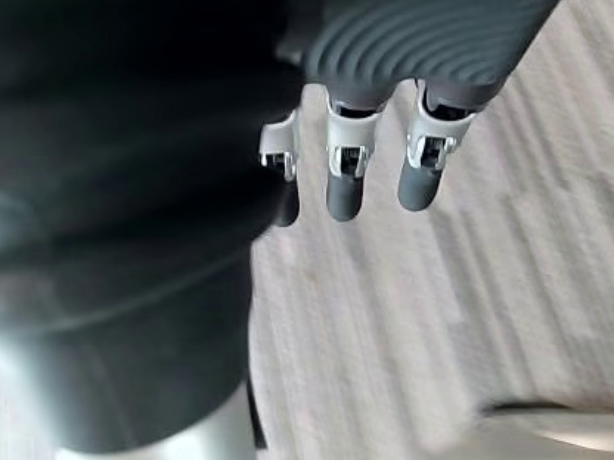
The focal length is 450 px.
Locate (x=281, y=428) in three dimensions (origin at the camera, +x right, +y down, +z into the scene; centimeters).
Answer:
(-4.0, 31.1, 68.3)

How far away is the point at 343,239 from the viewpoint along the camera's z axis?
2.280 ft

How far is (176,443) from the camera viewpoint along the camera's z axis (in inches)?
2.53

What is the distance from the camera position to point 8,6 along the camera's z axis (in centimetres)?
4.2

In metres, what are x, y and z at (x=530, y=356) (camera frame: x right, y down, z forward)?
(0.274, 0.155, 0.540)

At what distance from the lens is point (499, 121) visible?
61.5 cm

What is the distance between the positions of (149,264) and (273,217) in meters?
0.02

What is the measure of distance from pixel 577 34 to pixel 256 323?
62.4 cm

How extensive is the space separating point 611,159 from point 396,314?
33.0 centimetres

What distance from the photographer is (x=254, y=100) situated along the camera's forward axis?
0.06 metres

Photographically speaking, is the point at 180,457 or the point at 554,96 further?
the point at 554,96

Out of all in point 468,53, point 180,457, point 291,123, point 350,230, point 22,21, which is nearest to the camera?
point 22,21

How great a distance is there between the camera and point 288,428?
675 mm

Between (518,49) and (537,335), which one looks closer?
(518,49)

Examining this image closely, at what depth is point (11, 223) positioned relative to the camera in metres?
0.05

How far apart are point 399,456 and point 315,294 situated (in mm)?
257

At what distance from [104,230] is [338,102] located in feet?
0.32

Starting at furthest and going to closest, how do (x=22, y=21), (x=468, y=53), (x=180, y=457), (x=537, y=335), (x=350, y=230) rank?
(x=350, y=230) > (x=537, y=335) > (x=468, y=53) > (x=180, y=457) > (x=22, y=21)

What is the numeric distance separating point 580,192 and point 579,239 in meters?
0.06

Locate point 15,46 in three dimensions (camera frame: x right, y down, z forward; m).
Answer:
(-0.028, -0.018, 0.043)

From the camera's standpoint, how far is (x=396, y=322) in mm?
629

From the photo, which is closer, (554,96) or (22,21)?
(22,21)

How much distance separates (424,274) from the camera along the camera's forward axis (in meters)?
0.62
